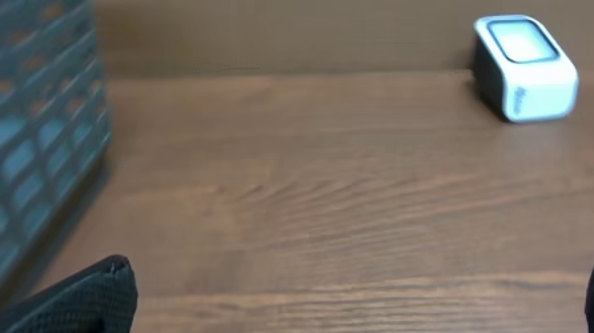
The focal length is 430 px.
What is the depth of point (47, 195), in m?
0.29
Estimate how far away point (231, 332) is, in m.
0.27
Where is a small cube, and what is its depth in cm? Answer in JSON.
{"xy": [525, 71], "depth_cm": 47.8}
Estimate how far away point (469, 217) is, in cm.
36.2
